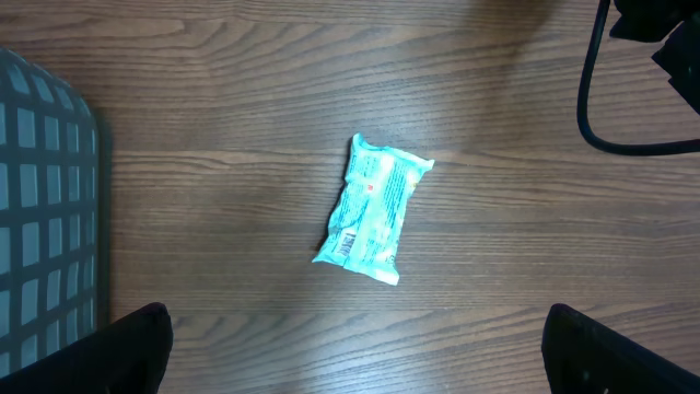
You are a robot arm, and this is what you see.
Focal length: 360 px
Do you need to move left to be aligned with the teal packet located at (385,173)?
No.
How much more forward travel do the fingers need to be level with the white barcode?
0.208 metres.
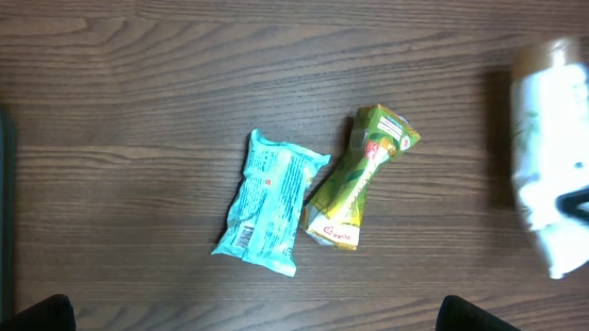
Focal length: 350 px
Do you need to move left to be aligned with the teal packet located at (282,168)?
No.
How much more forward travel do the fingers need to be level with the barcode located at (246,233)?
0.208 metres.
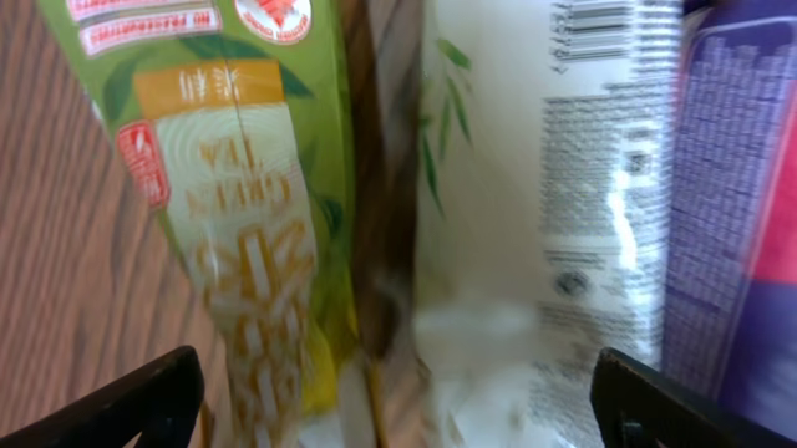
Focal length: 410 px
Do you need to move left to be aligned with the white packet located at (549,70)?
No.
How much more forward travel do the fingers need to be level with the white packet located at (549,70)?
0.009 metres.
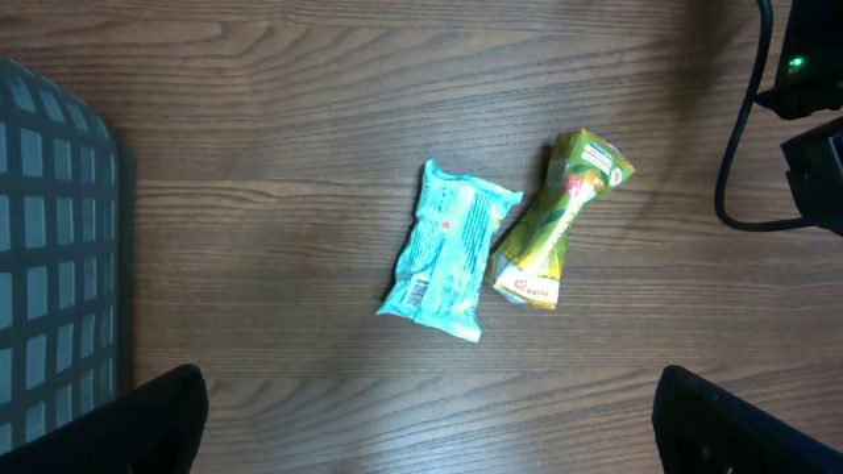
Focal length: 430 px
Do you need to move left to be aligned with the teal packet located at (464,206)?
No.
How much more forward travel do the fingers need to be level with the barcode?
0.209 metres.
